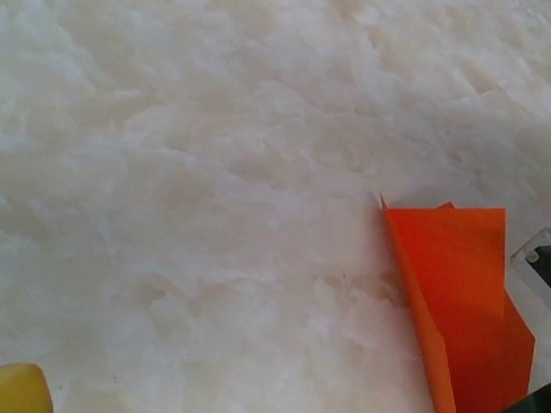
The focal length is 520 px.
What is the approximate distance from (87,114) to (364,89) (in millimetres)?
178

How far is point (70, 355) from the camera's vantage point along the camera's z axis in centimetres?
22.0

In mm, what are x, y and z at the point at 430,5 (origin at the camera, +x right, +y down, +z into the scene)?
(127, -165, 418)

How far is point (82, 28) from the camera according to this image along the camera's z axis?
285mm

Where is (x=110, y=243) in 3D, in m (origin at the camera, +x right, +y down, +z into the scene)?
(-0.076, 0.017, 0.245)

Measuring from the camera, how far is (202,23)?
1.045 feet

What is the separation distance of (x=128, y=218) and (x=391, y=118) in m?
0.188

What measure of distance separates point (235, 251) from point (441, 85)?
8.60 inches

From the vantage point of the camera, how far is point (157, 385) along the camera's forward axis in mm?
228

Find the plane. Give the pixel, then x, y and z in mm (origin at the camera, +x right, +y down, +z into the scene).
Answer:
[459, 293], at (105, 50, 291)

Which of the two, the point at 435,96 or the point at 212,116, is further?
the point at 435,96

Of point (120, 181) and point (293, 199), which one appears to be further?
point (293, 199)

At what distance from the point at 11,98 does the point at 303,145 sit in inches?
6.08

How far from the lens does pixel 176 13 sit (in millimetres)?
313

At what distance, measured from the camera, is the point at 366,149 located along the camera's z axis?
1.078ft

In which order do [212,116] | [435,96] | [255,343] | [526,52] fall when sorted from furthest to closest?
[526,52], [435,96], [212,116], [255,343]

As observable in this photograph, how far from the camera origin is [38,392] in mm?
95

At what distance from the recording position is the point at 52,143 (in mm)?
253
